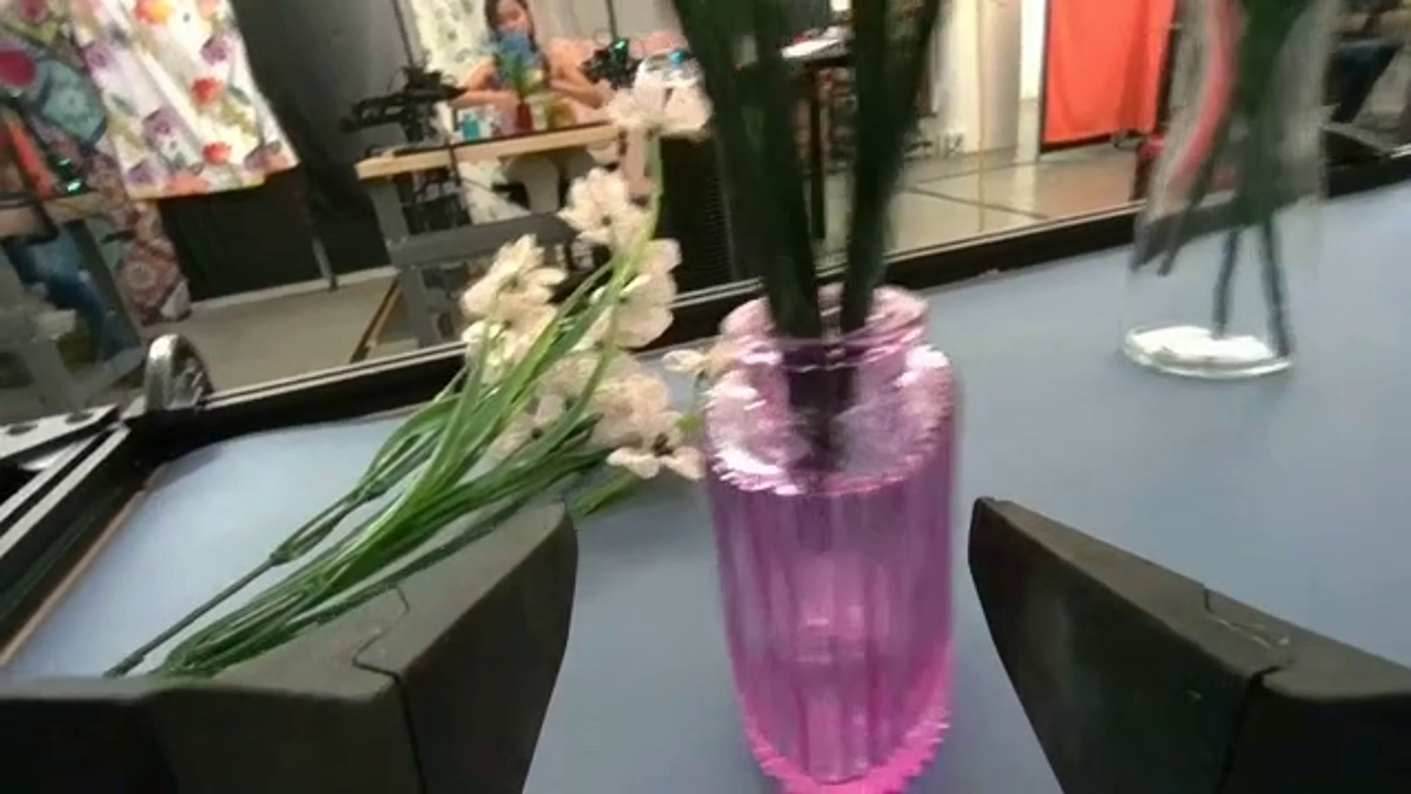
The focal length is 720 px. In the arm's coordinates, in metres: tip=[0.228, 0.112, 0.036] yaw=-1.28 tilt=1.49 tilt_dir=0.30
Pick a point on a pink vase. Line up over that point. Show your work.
Pink vase: at (834, 561)
Where the gripper would land: (777, 528)
Gap right in the image: about 0.008 m
Gap up in the image: about -0.009 m
Image right, in the arm's axes = (cos(yaw), sin(yaw)) = (cos(-1.28), sin(-1.28)) = (0.287, -0.958)
Image up, in the arm's axes = (-sin(yaw), cos(yaw)) = (0.958, 0.287)
Move = gap right * image right + gap up * image up = 0.008 * (0.287, -0.958) + (-0.009) * (0.958, 0.287) = (-0.006, -0.010) m
Target = tip + move = (0.228, 0.112) + (-0.006, -0.010) = (0.222, 0.102) m
Distance to move = sqrt((-0.006)^2 + (-0.010)^2) = 0.012 m
Lined up to begin with (within 0.02 m)? 0.012 < 0.02, so yes
